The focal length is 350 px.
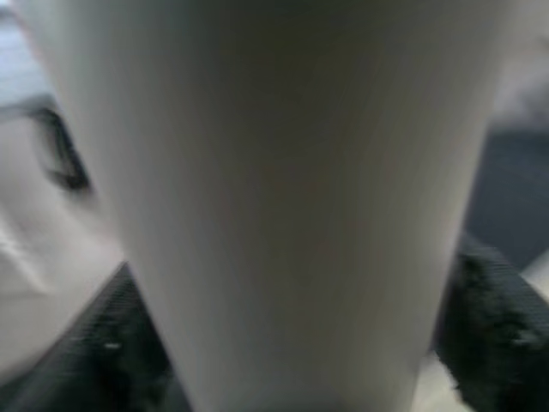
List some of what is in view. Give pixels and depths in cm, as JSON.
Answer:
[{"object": "leg", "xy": [292, 196], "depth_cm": 4.7}]

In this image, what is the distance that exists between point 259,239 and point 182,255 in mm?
13

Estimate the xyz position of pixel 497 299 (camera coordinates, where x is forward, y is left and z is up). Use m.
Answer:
(0.060, -0.039, -0.017)

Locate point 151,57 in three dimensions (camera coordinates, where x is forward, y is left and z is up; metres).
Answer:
(0.043, 0.015, 0.018)

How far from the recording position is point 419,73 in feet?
0.14

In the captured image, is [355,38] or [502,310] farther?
[502,310]

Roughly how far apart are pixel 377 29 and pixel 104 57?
35 millimetres

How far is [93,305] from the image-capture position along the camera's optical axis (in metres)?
0.07

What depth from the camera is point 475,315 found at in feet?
0.21

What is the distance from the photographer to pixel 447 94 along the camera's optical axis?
44 mm

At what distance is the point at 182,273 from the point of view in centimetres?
5.7

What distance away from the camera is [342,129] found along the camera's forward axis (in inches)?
1.71

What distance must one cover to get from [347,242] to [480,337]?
0.118 feet

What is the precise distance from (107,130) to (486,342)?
72 millimetres

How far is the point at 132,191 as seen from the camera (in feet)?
0.17

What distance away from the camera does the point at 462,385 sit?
6.9 centimetres
